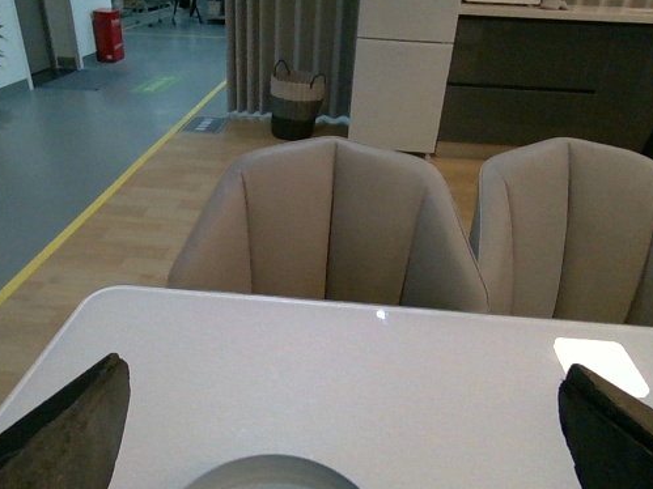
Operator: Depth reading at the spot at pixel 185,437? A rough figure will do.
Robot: 52 centimetres
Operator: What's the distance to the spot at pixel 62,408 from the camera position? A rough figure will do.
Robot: 8 centimetres
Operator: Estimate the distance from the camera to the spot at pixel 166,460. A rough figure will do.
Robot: 49 centimetres
